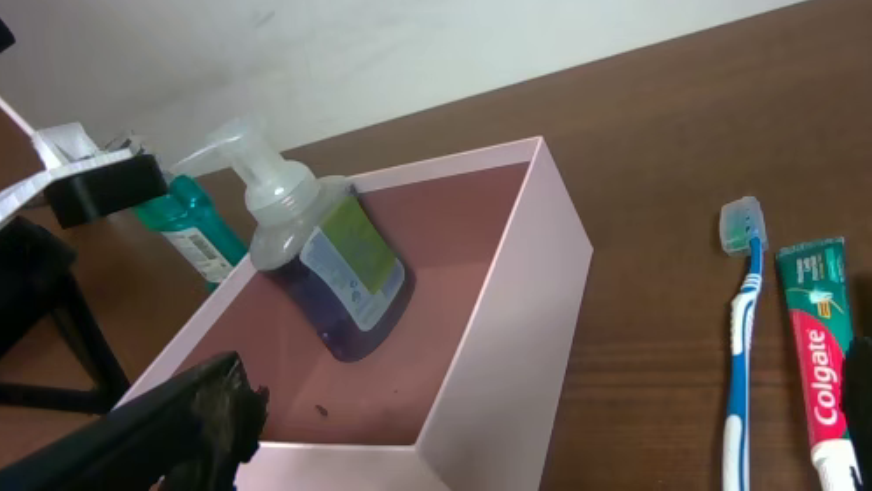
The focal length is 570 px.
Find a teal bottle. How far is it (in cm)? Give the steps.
Position in the image: (179, 213)
Opposite edges: (175, 247), (214, 209)
Span in pixels = √((214 - 175)² + (247 - 209)²) = 54 px
Actual span ≈ 4.4 cm
Depth = focal length × actual span / span in pixels = 570 × 4.4 / 54 = 46.4 cm
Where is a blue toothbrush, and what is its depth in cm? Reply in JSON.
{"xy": [743, 220], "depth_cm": 32.7}
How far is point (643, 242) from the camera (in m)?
0.364
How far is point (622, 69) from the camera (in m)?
0.590
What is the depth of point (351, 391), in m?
0.358
